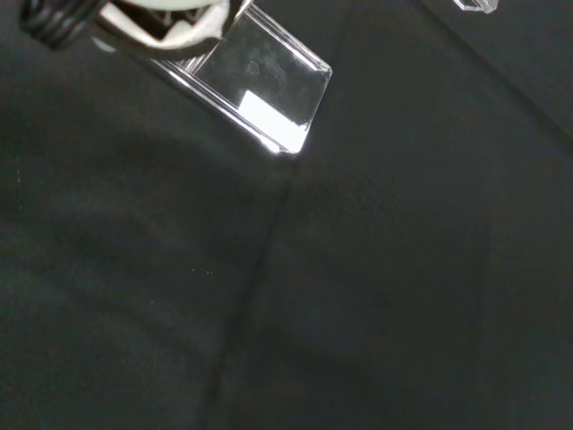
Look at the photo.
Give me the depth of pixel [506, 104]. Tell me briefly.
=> It's about 60.6 cm away.
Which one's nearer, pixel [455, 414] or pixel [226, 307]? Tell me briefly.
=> Pixel [226, 307] is closer to the camera.
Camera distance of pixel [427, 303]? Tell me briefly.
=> Pixel [427, 303] sits about 46.3 cm away.
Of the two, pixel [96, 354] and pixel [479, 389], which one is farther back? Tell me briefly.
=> Pixel [479, 389] lies farther out.
